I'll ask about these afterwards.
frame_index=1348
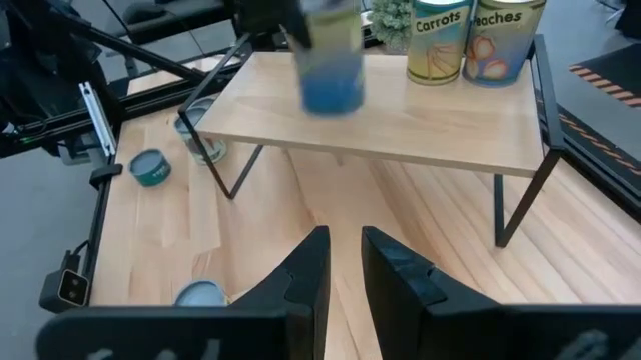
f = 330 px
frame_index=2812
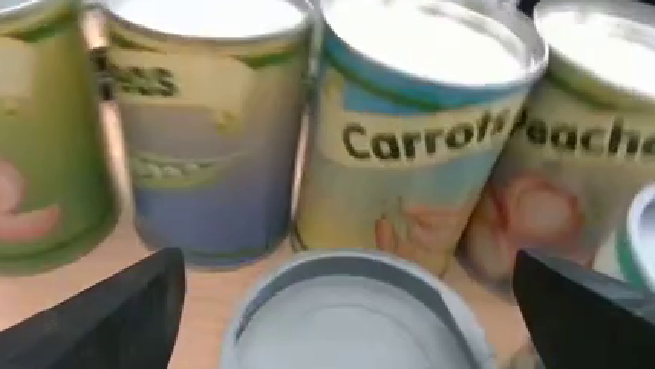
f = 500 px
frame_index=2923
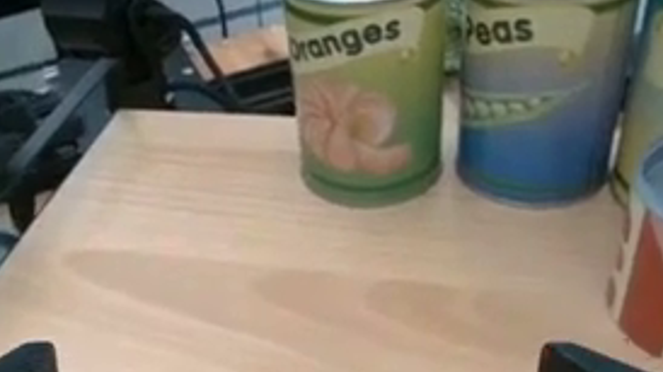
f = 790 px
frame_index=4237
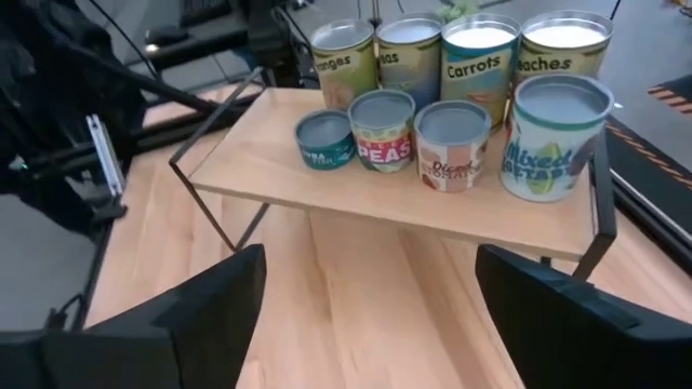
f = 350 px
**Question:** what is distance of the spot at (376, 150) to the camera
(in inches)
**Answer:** 13.1

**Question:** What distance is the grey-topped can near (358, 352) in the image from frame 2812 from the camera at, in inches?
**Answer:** 4.6

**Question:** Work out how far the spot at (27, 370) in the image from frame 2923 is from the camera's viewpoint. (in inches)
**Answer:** 3.5

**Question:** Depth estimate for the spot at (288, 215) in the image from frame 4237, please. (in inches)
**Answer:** 21.1

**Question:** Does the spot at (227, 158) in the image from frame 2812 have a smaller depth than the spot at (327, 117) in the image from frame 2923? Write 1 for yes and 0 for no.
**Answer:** 1

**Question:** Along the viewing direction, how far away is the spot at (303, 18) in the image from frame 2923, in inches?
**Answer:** 12.2

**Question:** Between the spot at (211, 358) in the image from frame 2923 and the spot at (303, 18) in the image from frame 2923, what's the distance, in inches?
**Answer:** 5.4

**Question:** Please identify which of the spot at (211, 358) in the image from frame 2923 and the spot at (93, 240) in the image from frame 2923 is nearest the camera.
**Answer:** spot at (211, 358) in the image from frame 2923

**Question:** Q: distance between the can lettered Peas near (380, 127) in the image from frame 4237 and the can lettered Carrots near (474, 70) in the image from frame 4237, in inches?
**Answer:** 3.9

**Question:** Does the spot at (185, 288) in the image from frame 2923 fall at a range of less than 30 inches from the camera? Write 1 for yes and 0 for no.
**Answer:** 1

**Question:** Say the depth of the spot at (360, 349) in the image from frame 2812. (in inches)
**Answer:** 4.6

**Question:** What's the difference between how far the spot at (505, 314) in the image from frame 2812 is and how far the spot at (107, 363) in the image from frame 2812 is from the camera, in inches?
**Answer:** 4.7

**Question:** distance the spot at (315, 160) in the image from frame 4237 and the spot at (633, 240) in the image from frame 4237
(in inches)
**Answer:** 15.2

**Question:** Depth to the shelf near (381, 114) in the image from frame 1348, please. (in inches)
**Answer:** 15.2

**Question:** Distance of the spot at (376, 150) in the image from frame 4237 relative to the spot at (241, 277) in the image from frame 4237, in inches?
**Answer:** 10.3

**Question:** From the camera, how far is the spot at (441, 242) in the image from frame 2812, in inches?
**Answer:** 6.7

